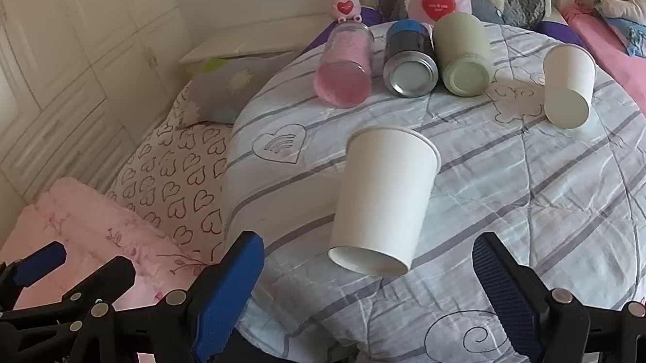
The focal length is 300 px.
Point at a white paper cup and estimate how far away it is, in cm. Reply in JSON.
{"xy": [385, 195], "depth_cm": 17.8}
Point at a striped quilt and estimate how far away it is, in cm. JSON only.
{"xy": [544, 192], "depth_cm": 21.8}
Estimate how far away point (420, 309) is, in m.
0.174
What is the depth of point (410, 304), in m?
0.178
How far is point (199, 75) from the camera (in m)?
1.188
